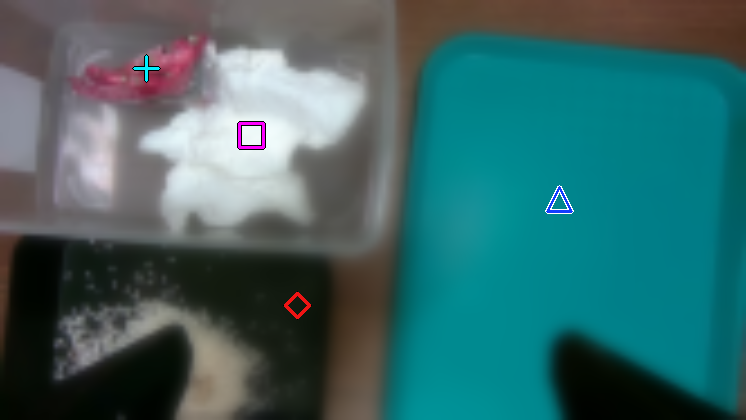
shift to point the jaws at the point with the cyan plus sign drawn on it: left: 19.4cm and up: 4.1cm
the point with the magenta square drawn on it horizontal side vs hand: left
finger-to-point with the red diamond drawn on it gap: 26.6cm
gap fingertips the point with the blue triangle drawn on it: 31.1cm
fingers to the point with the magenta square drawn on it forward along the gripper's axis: 23.1cm
